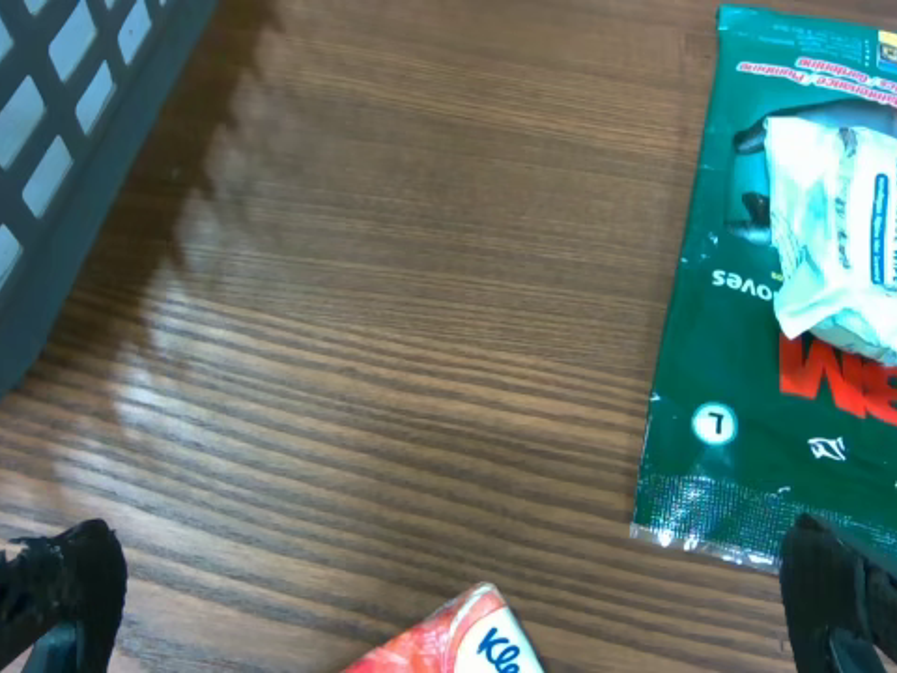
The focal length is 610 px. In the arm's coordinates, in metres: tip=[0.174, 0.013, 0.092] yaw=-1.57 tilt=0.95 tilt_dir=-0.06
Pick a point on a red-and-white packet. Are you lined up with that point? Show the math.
Red-and-white packet: at (468, 642)
Going straight down, the gripper lands at: (432, 605)
Gap right in the image ≈ 0.010 m
Gap up in the image ≈ -0.010 m
Image right, in the arm's axes = (cos(yaw), sin(yaw)) = (cos(-1.57), sin(-1.57)) = (0.001, -1.000)
Image up, in the arm's axes = (-sin(yaw), cos(yaw)) = (1.000, 0.001)
Move = gap right × image right + gap up × image up = 0.010 × (0.001, -1.000) + (-0.010) × (1.000, 0.001) = (-0.010, -0.010) m
Target = tip + move = (0.174, 0.013) + (-0.010, -0.010) = (0.164, 0.003) m
Length of the move = √((-0.010)² + (-0.010)²) = 0.014 m
Lined up (within 0.02 m)? 0.014 < 0.02, so yes
